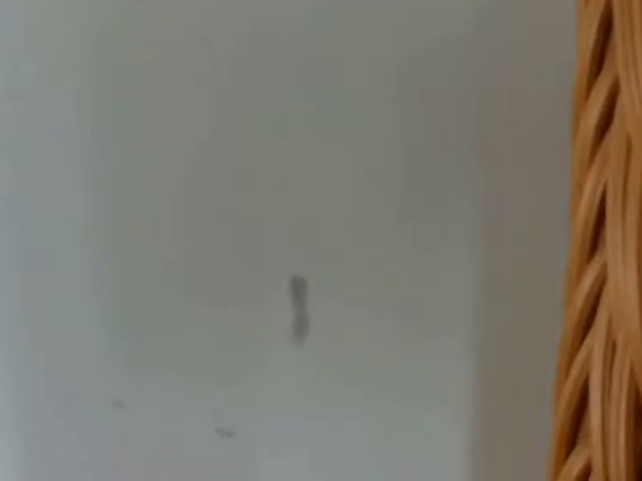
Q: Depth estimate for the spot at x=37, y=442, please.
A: The depth is 18cm.
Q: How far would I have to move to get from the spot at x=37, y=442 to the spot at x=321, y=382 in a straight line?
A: About 5cm apart.
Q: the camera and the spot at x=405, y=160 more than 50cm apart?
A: no
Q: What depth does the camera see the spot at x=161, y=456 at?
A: 18cm from the camera.
